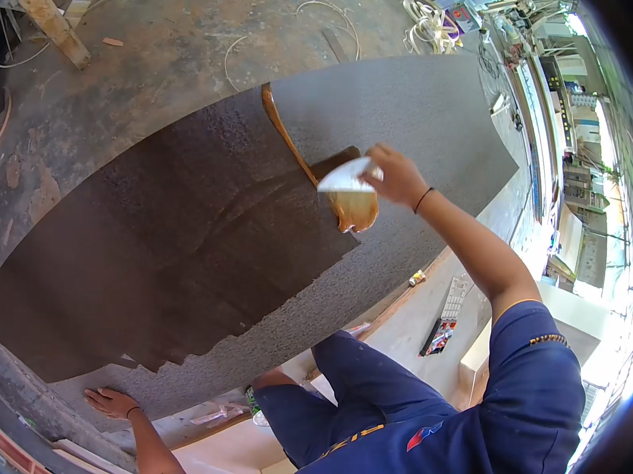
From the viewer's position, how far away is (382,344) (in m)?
1.357

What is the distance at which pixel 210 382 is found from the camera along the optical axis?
430 mm

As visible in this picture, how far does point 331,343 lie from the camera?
0.581m

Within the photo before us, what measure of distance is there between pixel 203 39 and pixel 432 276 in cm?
175.2

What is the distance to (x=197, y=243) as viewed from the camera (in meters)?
0.376

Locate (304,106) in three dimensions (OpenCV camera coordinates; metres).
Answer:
(-0.015, -0.227, 0.381)

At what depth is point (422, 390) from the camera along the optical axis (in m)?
0.410

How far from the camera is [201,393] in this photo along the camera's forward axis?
42.4 cm

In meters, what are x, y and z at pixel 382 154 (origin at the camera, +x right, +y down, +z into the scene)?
(0.108, -0.131, 0.369)

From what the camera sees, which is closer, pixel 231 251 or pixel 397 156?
pixel 397 156

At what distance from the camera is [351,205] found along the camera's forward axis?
1.641 feet

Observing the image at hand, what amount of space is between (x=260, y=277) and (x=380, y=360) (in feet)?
1.095

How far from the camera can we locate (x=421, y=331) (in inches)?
58.81

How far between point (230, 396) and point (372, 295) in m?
1.035

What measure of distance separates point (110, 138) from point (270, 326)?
2.823 feet

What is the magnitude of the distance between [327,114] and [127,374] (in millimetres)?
690

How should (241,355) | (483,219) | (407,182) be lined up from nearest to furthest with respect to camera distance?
(407,182), (241,355), (483,219)

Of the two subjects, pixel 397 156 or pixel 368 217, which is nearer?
pixel 397 156

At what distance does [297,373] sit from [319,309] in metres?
0.927

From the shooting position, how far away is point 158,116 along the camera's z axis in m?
0.672

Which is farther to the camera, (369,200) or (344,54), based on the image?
(344,54)

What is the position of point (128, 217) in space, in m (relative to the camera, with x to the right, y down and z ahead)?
(-0.278, -0.029, 0.286)

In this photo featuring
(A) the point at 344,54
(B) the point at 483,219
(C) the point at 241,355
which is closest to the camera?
(C) the point at 241,355
